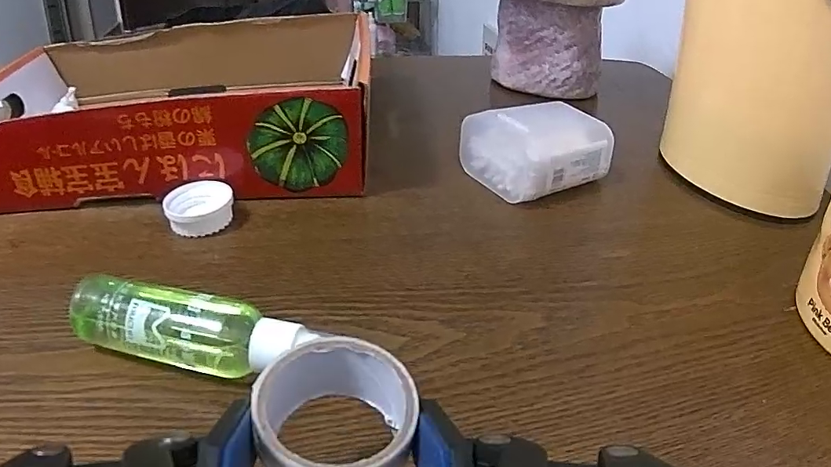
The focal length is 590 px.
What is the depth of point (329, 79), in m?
0.542
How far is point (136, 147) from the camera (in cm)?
34.4
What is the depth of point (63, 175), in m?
0.356
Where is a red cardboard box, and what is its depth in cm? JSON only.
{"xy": [143, 158], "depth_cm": 34.9}
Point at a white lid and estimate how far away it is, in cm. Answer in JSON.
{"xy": [198, 210], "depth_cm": 33.2}
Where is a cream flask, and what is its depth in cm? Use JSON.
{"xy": [765, 9], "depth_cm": 26.5}
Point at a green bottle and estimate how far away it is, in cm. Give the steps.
Pixel: (163, 326)
Endpoints: (183, 367), (199, 293)
Size in the image = sqrt((199 - 183)**2 + (367 - 293)**2) = 76 px
Real size ~ 3.2 cm
Depth = focal length * real size / size in the image = 590 * 3.2 / 76 = 24.8 cm
